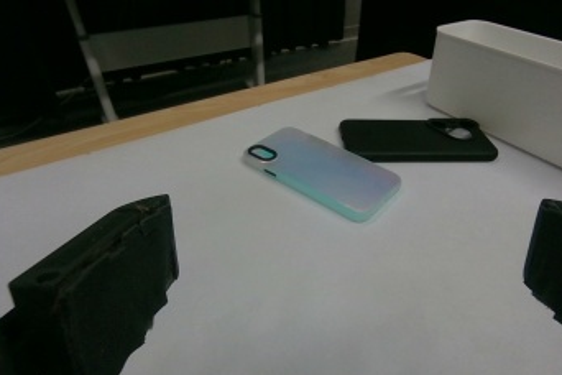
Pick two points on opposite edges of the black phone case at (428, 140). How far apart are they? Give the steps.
Actual span ≈ 16.3 cm
Endpoints: (342, 140), (488, 140)
Span in the image = 488 - 342 = 146 px
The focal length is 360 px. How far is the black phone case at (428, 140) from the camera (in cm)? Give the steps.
Distance = focal length × actual span / span in the image = 360 × 16.3 / 146 = 40.2 cm
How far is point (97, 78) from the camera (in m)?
1.448
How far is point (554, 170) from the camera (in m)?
0.371
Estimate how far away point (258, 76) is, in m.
1.864
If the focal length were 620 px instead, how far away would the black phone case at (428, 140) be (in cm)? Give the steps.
Distance = focal length × actual span / span in the image = 620 × 16.3 / 146 = 69.2 cm
